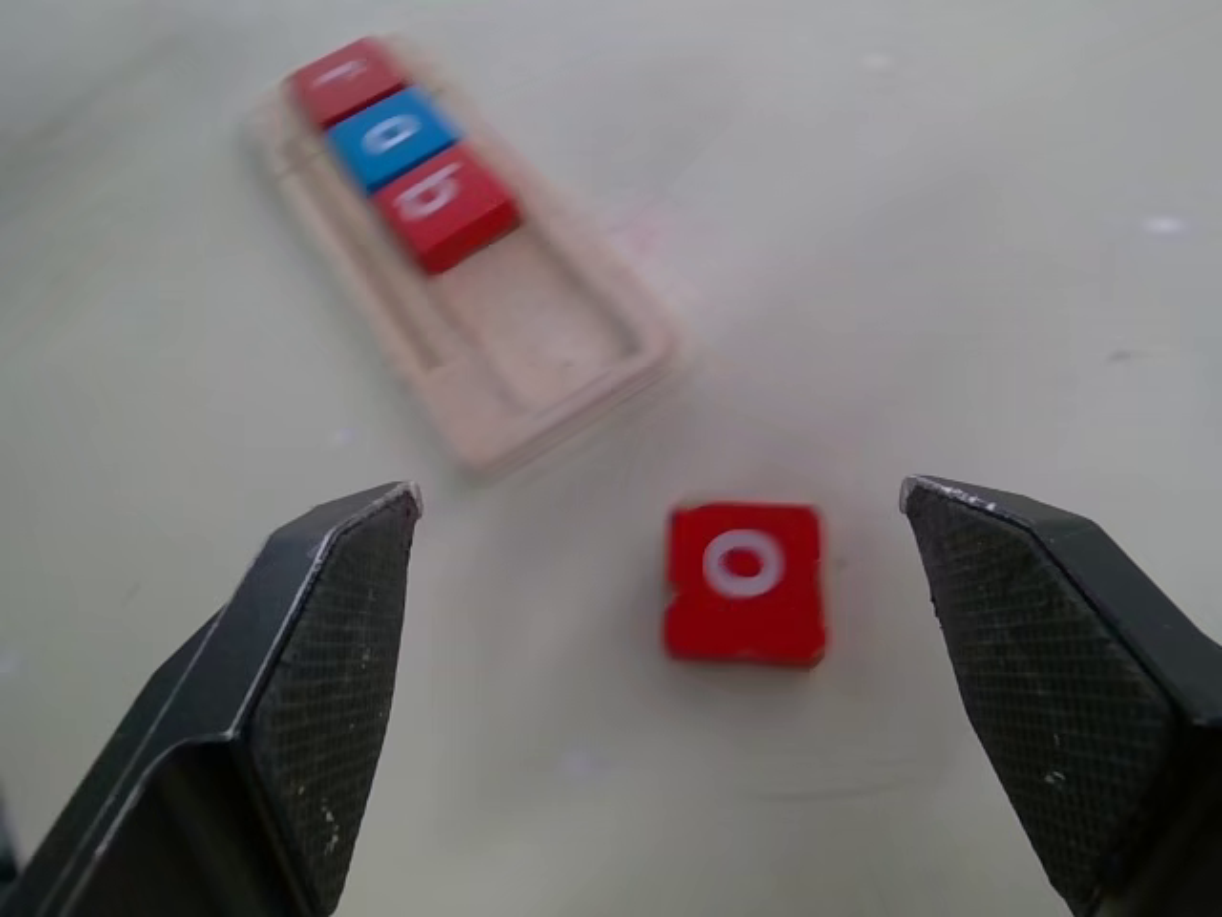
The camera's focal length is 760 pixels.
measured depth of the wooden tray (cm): 19.1
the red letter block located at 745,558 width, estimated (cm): 2.8
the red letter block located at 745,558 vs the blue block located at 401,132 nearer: red letter block
